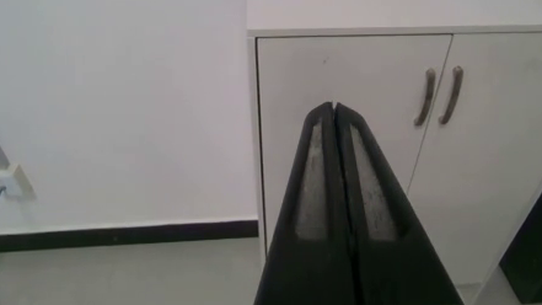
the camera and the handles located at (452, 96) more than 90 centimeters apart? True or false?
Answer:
false
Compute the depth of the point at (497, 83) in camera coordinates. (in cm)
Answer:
The camera is 59.5 centimeters from the point at (497, 83).
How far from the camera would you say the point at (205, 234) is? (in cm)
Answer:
About 127.6 centimeters.
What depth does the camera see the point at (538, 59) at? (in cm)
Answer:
Depth: 57.1 centimeters.
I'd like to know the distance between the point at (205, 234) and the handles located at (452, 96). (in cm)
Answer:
That's roughly 89.6 centimeters.
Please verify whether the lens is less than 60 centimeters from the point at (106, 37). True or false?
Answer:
false
